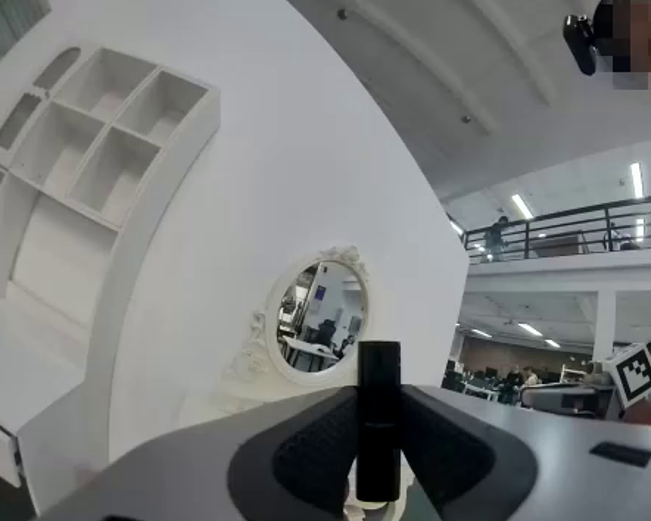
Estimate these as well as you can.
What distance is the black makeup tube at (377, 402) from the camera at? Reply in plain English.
Seen from the camera, the black makeup tube at (377, 402) lies at a depth of 0.3 feet.
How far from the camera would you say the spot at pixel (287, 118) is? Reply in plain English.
The depth of the spot at pixel (287, 118) is 3.7 feet.
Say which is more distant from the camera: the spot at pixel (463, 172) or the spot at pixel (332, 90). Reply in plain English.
Of the spot at pixel (463, 172) and the spot at pixel (332, 90), the more distant from the viewpoint is the spot at pixel (463, 172).
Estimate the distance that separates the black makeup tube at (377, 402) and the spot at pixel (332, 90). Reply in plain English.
Straight-line distance, the black makeup tube at (377, 402) to the spot at pixel (332, 90): 5.4 feet.
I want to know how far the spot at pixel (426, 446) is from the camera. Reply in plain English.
The spot at pixel (426, 446) has a depth from the camera of 0.2 feet.
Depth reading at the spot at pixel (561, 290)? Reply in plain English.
The distance between the camera and the spot at pixel (561, 290) comes out to 6.3 feet.
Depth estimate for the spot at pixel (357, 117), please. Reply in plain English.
Relative to the camera, the spot at pixel (357, 117) sits at a depth of 4.3 feet.
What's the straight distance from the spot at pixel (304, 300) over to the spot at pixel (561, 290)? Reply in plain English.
The estimated distance from the spot at pixel (561, 290) to the spot at pixel (304, 300) is 10.9 feet.
